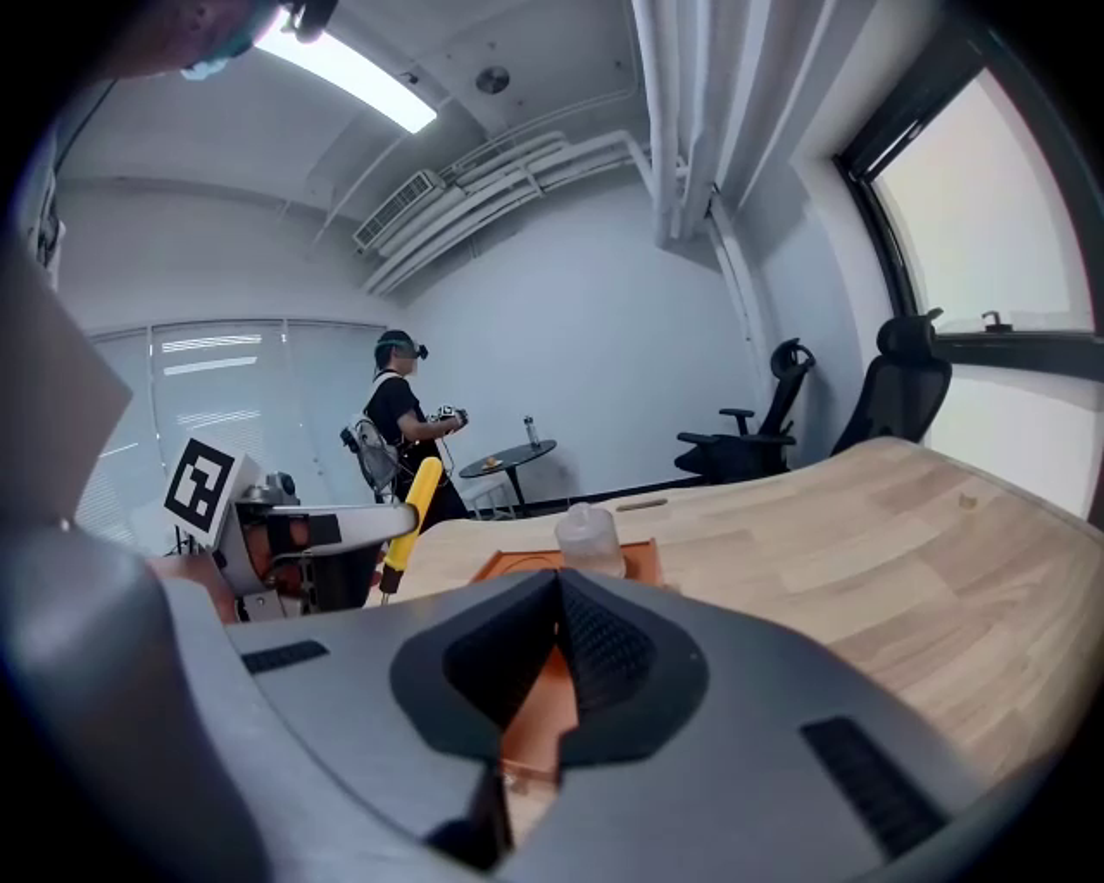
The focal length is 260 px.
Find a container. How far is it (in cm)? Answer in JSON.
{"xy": [587, 538], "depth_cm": 25.7}
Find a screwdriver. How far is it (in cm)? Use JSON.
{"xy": [414, 497], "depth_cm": 19.1}
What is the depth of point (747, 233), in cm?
114.7
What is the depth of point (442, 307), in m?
2.341
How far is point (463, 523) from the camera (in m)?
0.800
